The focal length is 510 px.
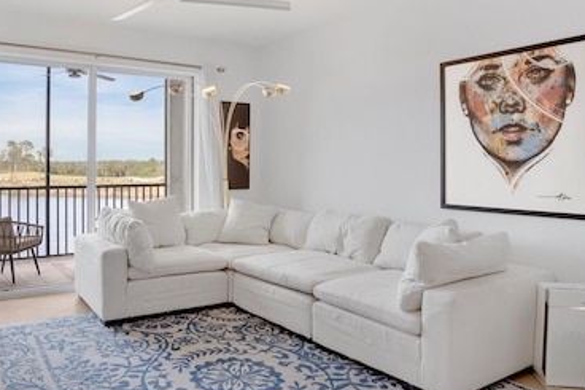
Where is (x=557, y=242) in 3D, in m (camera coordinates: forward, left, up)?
(3.42, -1.67, -0.29)

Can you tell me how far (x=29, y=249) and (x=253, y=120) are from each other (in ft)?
9.15

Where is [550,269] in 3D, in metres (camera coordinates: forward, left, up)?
(3.45, -1.64, -0.47)

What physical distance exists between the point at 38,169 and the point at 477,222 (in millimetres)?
4092

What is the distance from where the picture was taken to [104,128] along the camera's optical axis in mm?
5093

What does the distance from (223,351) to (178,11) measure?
298 centimetres

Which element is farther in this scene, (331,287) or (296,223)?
(296,223)

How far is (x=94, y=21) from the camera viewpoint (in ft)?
15.5

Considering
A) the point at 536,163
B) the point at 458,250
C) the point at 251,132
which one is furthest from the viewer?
the point at 251,132

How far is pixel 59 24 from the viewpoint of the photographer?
15.2 ft

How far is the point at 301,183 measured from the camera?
545cm

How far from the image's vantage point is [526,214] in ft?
11.6

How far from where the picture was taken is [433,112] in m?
4.08

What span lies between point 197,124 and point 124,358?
9.79ft

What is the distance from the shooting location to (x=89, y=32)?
15.7ft

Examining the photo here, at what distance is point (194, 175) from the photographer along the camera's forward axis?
5.66m

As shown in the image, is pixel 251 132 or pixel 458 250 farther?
pixel 251 132

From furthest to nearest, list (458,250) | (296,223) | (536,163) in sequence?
(296,223) > (536,163) > (458,250)

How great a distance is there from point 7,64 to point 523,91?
4.43 meters

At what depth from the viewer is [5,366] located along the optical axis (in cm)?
302

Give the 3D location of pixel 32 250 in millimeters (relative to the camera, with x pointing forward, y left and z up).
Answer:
(5181, 2747, -582)

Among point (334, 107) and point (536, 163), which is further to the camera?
point (334, 107)

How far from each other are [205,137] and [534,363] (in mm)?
3687
